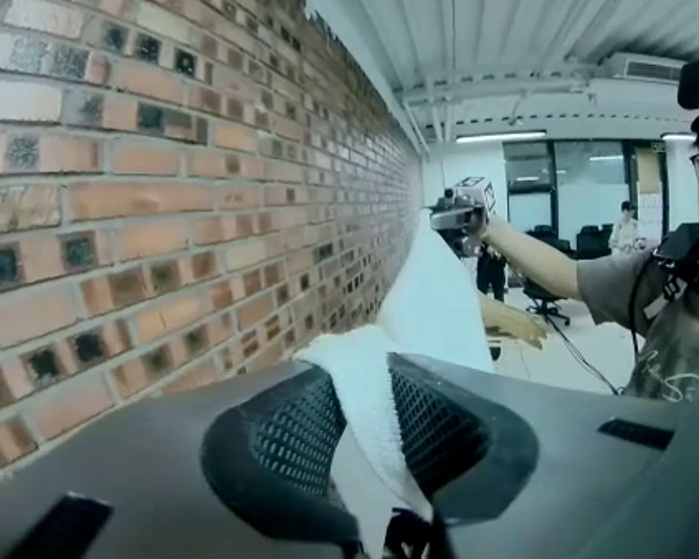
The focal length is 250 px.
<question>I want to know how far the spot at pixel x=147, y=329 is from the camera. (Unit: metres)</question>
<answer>Its depth is about 0.317 metres.</answer>
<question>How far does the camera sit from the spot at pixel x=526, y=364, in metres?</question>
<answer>It's 2.120 metres away.</answer>
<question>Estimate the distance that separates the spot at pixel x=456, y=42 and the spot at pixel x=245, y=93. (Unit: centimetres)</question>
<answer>About 192.3 centimetres.</answer>
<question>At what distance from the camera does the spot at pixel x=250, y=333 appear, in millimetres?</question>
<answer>That's 517 millimetres.</answer>
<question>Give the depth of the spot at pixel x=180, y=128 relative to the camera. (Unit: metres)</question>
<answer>Roughly 0.320 metres from the viewpoint.</answer>
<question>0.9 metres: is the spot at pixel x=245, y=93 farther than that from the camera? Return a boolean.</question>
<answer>false</answer>
